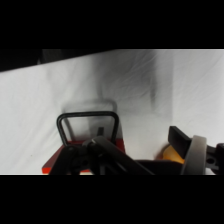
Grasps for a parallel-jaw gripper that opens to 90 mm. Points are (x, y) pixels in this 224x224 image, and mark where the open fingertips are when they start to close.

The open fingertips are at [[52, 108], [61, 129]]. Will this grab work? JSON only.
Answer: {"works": false, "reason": "finger_hits_object"}

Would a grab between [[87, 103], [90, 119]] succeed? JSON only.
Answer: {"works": true}

